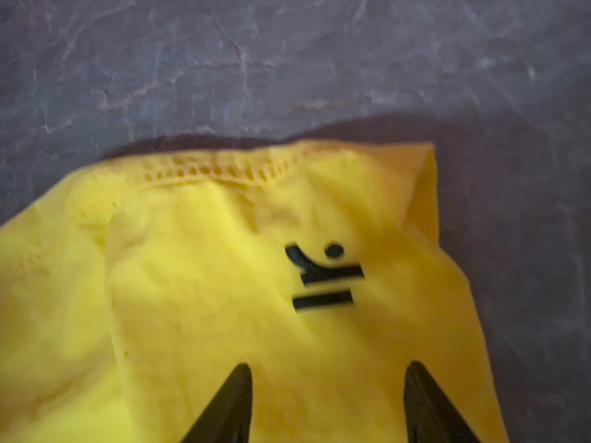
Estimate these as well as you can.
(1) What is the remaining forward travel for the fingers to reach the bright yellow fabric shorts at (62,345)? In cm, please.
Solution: 5.7 cm along the approach axis.
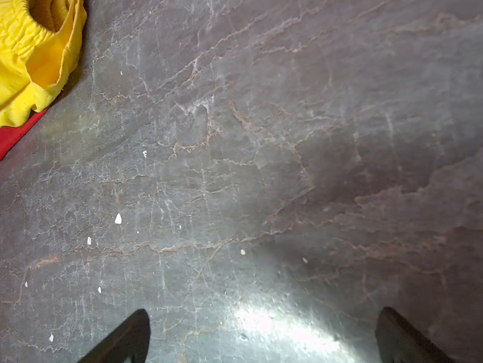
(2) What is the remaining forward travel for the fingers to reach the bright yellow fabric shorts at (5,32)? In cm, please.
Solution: 19.9 cm along the approach axis.
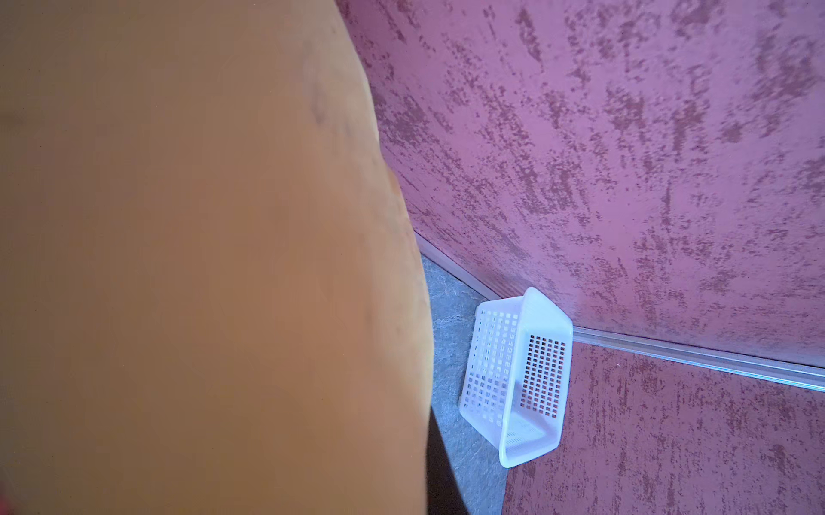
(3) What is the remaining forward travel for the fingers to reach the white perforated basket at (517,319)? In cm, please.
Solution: 31.9 cm along the approach axis.
